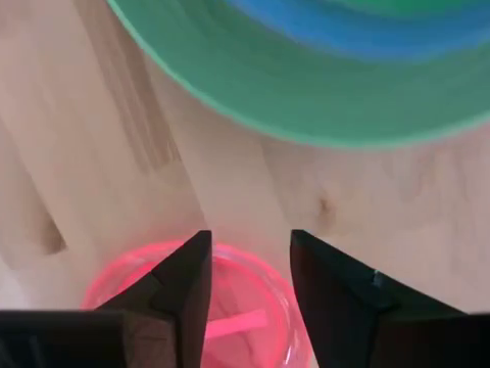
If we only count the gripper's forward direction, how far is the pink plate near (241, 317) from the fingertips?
approximately 0.087 m
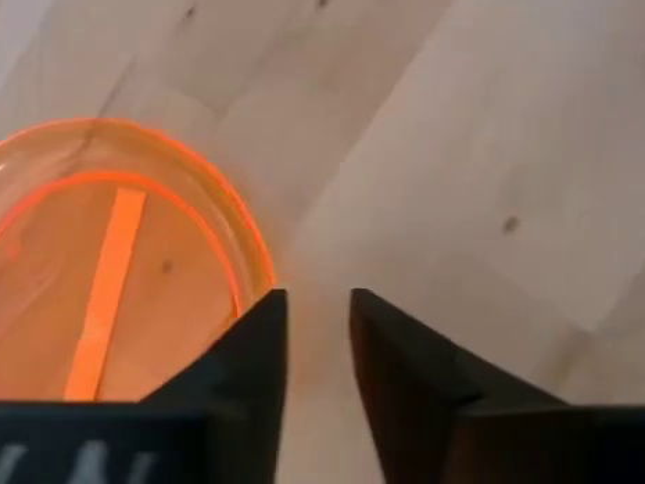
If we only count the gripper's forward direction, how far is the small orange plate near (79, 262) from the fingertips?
approximately 0.051 m
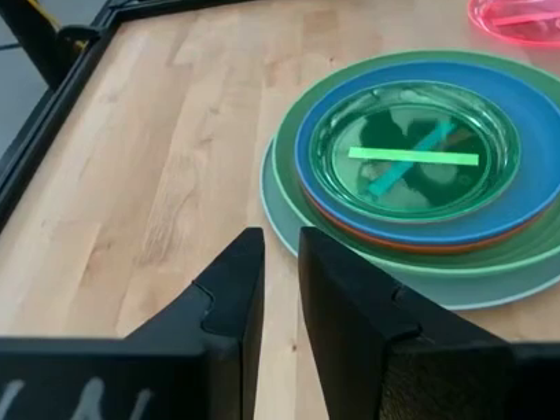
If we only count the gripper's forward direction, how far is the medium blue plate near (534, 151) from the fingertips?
approximately 0.213 m
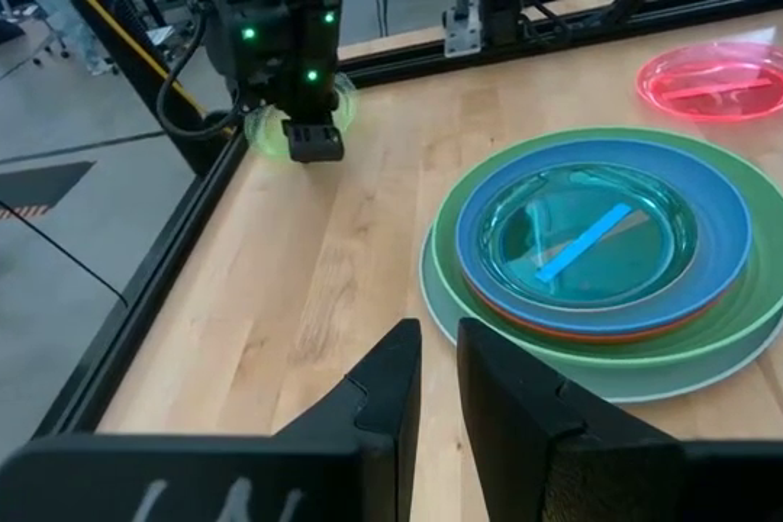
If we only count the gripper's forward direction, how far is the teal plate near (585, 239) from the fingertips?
approximately 0.258 m
